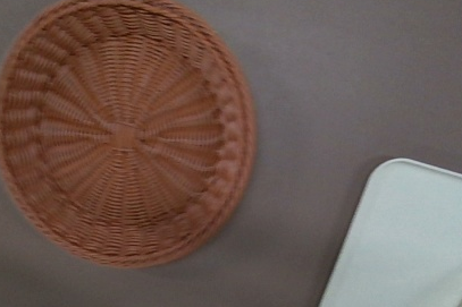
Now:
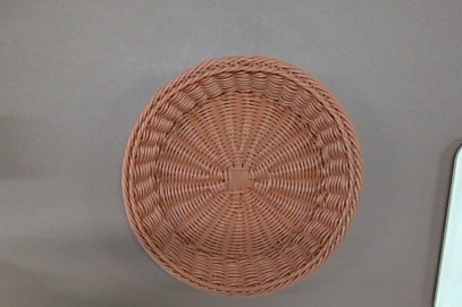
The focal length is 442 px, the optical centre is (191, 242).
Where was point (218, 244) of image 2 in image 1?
[92, 202]
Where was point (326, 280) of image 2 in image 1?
[201, 273]
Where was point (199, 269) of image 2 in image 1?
[61, 222]
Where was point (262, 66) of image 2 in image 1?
[164, 8]
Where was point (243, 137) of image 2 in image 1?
[138, 89]
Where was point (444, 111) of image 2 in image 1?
[371, 121]
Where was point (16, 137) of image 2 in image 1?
out of view
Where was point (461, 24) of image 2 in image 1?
[413, 25]
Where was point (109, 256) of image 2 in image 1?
out of view
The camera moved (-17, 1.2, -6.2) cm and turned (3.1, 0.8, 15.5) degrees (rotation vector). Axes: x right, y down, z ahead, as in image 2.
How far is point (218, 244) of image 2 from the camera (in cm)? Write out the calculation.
In image 1: (92, 202)
Lens distortion: small
Corrected for the turn = (92, 202) rotated by (-3.1, -0.8, -15.5) degrees = (82, 254)
Disparity in x = 82 - 218 = -136 px
Pixels from centre = 82 - 191 = -109 px
Depth = (focal length · move right - pixels from centre · move ahead) / disparity = (442 · (-17) - (-109) · (-6.2)) / (-136) = (-7514 - 675.8) / (-136) = -8189.8 / (-136) = 60.2 cm
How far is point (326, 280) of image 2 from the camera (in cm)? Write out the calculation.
In image 1: (201, 273)
Lens distortion: small
Corrected for the turn = (201, 273) rotated by (-3.1, -0.8, -15.5) degrees = (206, 294)
Disparity in x = 206 - 326 = -120 px
Pixels from centre = 206 - 191 = 15 px
Depth = (focal length · move right - pixels from centre · move ahead) / disparity = (442 · (-17) - 15 · (-6.2)) / (-120) = (-7514 - (-93)) / (-120) = -7421 / (-120) = 61.8 cm
